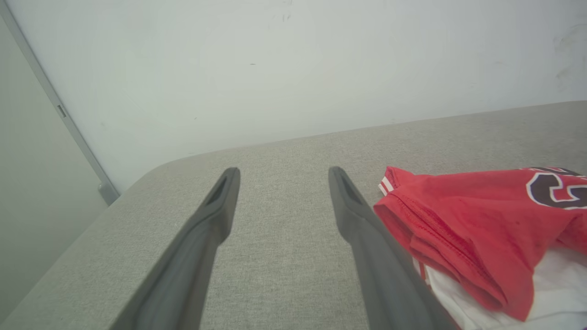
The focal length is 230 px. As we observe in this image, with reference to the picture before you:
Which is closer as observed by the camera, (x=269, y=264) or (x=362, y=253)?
(x=362, y=253)

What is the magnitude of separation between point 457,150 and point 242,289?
1.178ft

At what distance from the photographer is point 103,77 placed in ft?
2.060

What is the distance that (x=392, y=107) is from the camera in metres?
0.643

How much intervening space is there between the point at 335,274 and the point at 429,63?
61.2cm

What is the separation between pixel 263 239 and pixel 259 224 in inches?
0.95

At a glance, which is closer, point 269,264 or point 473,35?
point 269,264

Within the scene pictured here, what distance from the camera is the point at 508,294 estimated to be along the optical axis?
146mm

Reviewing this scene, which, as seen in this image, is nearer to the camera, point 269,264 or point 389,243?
point 389,243

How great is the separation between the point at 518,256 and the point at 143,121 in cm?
85.7

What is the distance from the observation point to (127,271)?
25.7 centimetres

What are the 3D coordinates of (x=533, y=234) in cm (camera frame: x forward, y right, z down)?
(16.4, 18.8, 6.1)

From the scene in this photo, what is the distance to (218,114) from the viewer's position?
0.674m

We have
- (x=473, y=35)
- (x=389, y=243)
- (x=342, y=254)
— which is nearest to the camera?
(x=389, y=243)

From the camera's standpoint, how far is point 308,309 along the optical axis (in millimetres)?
192

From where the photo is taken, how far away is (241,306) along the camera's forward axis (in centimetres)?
20.3

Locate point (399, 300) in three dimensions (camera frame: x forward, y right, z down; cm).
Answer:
(5.3, 2.6, 3.5)

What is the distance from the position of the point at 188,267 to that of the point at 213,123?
67.5 centimetres

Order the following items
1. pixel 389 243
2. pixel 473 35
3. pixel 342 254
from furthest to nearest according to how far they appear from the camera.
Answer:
pixel 473 35 → pixel 342 254 → pixel 389 243

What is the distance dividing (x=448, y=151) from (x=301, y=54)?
0.420 m

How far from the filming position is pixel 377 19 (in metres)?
0.542

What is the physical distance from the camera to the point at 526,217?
0.169 metres

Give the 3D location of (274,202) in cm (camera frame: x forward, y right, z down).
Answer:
(31.2, -2.6, 6.3)
